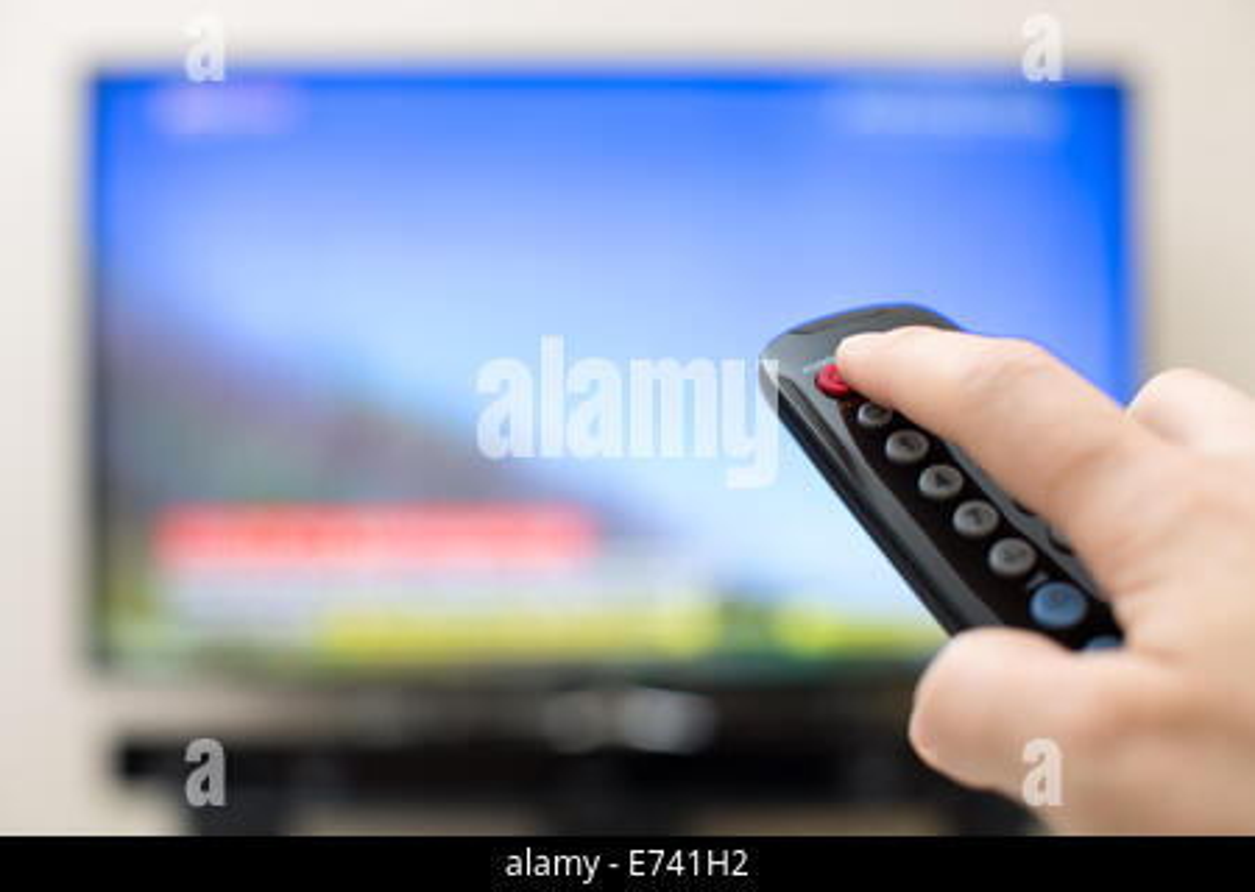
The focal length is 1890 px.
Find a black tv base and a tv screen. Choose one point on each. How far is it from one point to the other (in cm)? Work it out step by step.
Black tv base: pixel (561, 787), depth ≈ 168.7 cm
Tv screen: pixel (539, 352), depth ≈ 161.5 cm
Offset in the image plane ≈ 38.5 cm
Depth offset = 168.7 - 161.5 = 7.2 cm
Distance = √(offset in the image plane² + depth offset²) = √(38.5² + 7.2²) = 39.2 cm
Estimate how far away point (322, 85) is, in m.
1.710
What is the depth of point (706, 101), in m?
1.711
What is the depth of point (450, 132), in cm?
170.3
